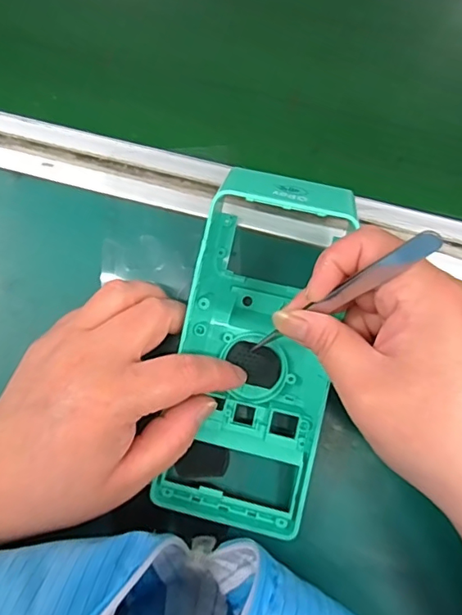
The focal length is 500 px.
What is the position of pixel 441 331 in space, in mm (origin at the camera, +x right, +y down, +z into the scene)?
(83, 7, 202)

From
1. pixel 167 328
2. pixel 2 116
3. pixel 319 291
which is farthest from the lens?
pixel 2 116

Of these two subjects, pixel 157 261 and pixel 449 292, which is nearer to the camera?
pixel 449 292

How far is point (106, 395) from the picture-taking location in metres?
0.240

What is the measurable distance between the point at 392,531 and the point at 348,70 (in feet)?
0.944

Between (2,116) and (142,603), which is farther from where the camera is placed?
(2,116)

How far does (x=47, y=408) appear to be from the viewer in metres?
0.243

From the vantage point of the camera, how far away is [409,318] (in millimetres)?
207

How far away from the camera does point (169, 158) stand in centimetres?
31.3

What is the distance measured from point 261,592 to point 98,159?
252 mm

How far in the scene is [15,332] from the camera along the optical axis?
1.029ft

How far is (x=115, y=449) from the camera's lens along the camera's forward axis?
0.811ft

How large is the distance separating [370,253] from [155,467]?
0.145 metres

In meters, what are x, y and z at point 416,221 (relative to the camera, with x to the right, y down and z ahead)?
(0.118, -0.057, 0.312)

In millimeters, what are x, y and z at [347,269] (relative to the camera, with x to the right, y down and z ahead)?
(52, -19, 223)

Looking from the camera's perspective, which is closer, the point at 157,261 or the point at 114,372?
the point at 114,372

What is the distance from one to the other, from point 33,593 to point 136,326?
109mm

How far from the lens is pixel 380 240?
0.702 feet

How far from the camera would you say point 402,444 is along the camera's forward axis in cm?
21.0

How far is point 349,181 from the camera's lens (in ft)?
1.053

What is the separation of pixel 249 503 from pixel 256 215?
16.2 centimetres

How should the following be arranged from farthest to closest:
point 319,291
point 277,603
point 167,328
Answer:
point 167,328
point 319,291
point 277,603

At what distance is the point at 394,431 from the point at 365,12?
296 millimetres
